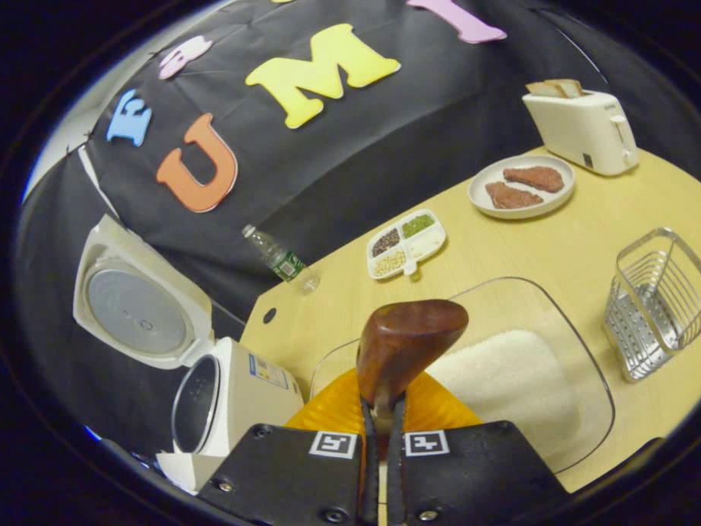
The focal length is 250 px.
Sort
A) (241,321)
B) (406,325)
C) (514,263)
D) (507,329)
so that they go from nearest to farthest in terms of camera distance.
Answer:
(406,325)
(507,329)
(514,263)
(241,321)

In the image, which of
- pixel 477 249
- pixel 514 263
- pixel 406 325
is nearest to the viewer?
pixel 406 325

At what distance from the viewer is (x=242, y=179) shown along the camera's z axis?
652mm

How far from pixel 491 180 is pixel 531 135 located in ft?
1.037

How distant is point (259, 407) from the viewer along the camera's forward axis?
211mm

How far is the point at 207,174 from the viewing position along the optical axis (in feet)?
2.101

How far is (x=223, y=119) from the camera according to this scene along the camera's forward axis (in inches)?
21.48

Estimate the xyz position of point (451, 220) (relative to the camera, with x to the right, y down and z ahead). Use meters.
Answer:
(0.189, -0.093, 0.428)

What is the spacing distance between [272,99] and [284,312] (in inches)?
26.14

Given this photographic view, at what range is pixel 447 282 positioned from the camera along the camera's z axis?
1.068 ft

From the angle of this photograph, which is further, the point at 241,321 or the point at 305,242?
the point at 241,321

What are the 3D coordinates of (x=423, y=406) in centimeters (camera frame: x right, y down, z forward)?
(3.0, 7.2, 8.8)

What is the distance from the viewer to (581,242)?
8.00 inches

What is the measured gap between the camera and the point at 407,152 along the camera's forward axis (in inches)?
22.28

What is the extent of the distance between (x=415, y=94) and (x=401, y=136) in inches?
5.73

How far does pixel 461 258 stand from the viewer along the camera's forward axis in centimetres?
34.1

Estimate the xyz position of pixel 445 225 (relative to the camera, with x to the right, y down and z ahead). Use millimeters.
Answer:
(176, -81, 428)

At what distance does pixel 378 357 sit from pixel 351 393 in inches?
1.85

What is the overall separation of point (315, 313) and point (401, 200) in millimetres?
403

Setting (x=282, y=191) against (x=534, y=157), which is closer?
(x=534, y=157)

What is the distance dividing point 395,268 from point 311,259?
16.26 inches

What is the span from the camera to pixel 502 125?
467 mm
